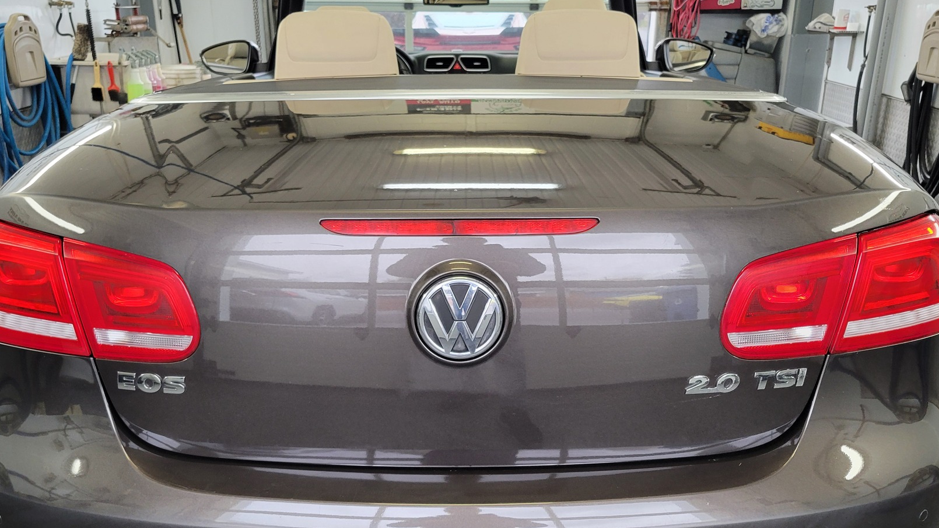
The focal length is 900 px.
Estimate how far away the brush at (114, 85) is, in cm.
541.8
